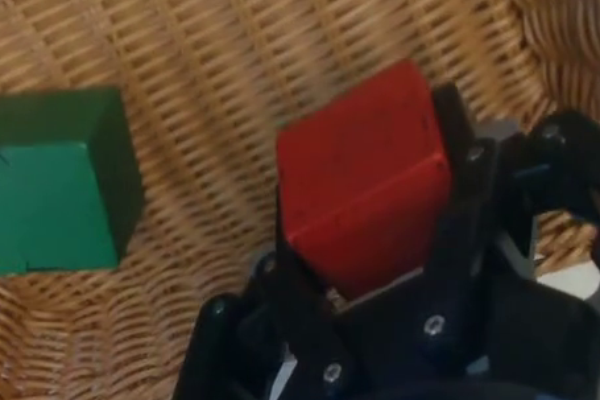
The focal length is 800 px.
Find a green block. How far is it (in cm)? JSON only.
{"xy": [45, 180], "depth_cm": 26.6}
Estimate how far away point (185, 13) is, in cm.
28.8
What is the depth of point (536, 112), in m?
0.306
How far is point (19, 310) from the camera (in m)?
0.357
